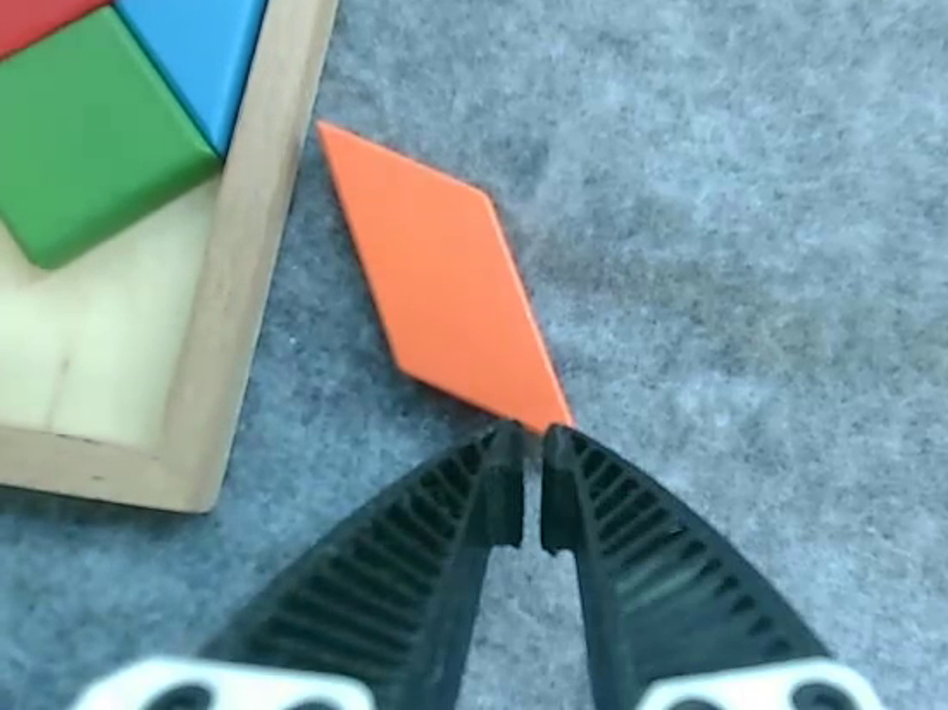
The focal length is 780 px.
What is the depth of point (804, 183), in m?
0.16
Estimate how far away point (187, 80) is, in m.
0.14
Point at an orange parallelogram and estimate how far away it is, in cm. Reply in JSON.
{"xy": [440, 271], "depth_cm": 13.5}
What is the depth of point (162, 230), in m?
0.14
